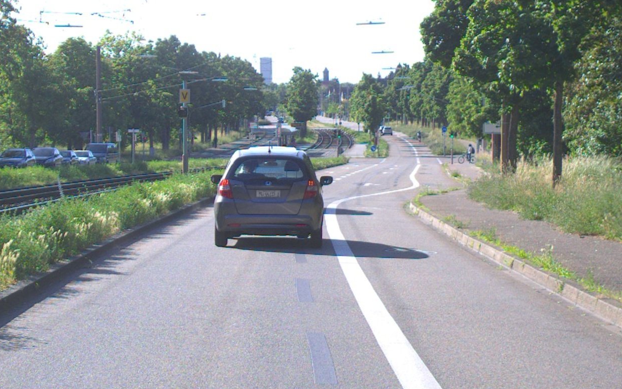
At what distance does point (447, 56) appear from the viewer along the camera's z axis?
52147 mm

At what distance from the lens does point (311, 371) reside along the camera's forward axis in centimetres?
1175

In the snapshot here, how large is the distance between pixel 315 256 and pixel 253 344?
1058cm

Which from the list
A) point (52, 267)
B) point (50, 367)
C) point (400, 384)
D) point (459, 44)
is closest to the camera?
point (400, 384)

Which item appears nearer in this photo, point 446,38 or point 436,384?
point 436,384

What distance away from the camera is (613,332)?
49.0 ft

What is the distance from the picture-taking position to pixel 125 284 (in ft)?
62.1

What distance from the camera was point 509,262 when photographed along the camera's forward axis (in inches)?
945

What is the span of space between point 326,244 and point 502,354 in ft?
42.6

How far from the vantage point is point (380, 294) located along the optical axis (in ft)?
59.0

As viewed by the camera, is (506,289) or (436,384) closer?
(436,384)

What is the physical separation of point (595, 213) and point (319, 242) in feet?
16.1

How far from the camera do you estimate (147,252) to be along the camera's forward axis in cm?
2447

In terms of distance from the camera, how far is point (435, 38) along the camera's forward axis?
52.4 m

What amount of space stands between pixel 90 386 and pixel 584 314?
23.0ft

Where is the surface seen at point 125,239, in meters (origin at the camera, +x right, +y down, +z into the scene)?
(-2.73, 0.67, 25.31)

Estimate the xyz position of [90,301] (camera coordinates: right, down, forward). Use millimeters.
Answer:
(-2156, 1036, 16786)

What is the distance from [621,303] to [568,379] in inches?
186

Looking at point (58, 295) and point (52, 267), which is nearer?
point (58, 295)

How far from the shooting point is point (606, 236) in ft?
90.1

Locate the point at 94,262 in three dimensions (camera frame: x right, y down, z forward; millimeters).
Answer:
(-2722, 846, 21620)

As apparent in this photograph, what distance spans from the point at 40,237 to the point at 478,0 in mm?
33447

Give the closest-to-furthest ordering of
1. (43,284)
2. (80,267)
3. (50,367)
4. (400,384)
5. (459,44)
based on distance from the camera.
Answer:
1. (400,384)
2. (50,367)
3. (43,284)
4. (80,267)
5. (459,44)
